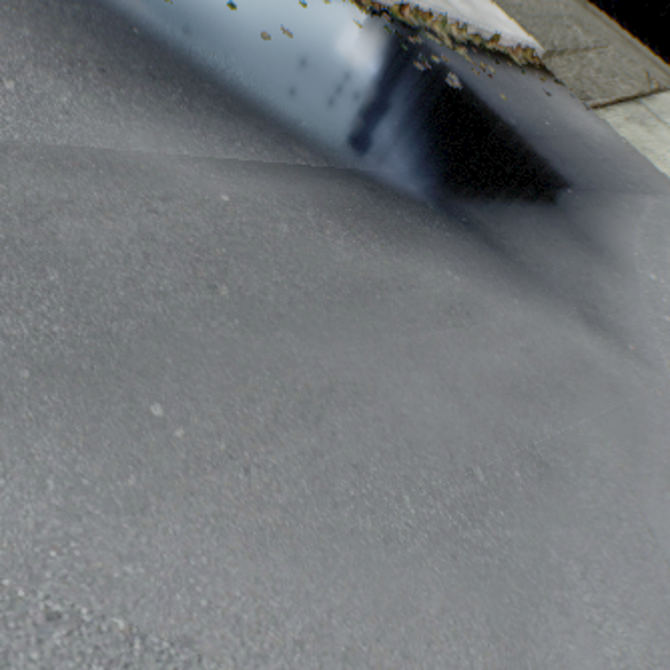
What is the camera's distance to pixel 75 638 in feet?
6.14

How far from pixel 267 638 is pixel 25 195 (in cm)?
240

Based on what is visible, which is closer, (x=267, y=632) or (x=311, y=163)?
(x=267, y=632)

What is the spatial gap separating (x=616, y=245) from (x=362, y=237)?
4.18 m

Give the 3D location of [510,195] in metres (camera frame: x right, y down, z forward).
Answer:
(1.74, -1.39, 6.96)

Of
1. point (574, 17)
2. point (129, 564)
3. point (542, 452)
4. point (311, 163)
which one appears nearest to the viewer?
point (129, 564)

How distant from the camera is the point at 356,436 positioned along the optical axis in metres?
3.22

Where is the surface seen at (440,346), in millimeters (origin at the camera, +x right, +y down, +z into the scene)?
(651, 89, 4238)

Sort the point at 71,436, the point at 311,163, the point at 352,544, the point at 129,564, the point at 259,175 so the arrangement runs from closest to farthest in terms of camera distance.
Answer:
1. the point at 129,564
2. the point at 71,436
3. the point at 352,544
4. the point at 259,175
5. the point at 311,163

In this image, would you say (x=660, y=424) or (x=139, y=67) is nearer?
(x=139, y=67)

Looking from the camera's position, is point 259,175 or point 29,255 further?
point 259,175

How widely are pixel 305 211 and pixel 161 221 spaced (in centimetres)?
122

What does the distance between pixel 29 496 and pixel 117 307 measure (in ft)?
3.57

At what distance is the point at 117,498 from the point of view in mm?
2279

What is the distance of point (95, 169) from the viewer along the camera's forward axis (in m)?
3.57

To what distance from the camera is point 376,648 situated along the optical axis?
96.3 inches

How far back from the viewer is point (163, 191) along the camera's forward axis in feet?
12.4

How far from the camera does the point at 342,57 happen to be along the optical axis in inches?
283

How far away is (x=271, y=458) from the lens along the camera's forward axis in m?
2.82

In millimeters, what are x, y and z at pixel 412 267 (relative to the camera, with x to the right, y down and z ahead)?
(525, -461, 4765)

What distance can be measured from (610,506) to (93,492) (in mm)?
3130

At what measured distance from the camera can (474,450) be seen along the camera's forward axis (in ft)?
12.0

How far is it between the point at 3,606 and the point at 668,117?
46.0ft
